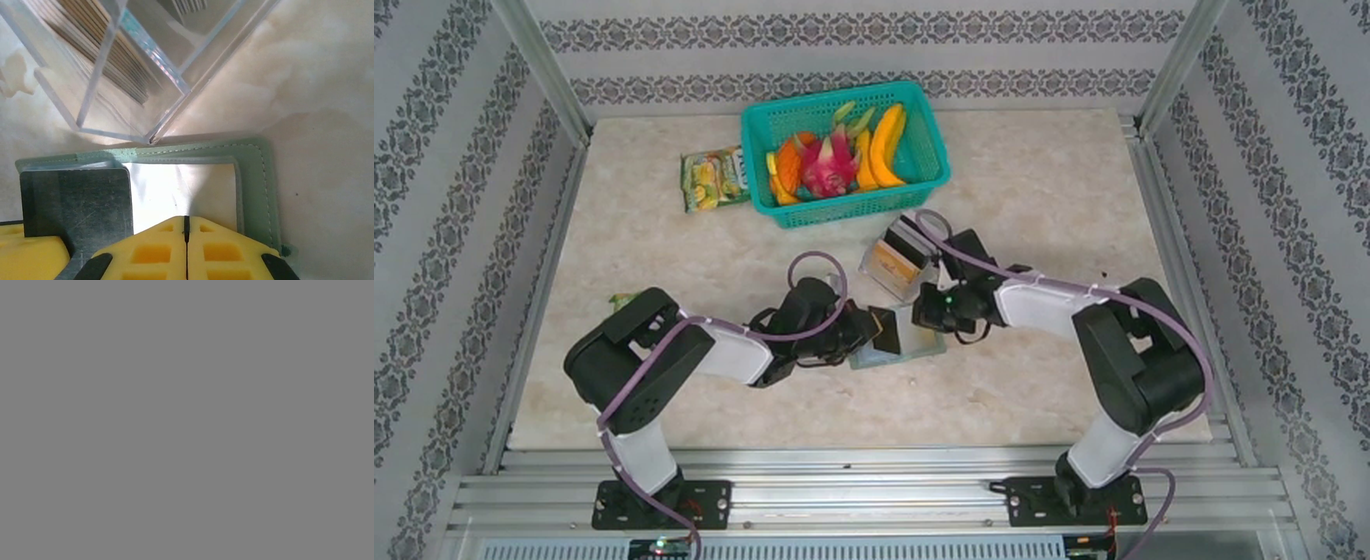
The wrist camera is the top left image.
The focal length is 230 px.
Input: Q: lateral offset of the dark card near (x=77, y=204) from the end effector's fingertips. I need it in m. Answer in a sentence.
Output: Seen from the wrist camera, the dark card near (x=77, y=204) is offset from the fingertips by 0.056 metres to the left.
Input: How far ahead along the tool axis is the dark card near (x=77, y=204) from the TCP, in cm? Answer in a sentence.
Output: The along-axis distance from the fingertips to the dark card near (x=77, y=204) works out to 2.1 centimetres.
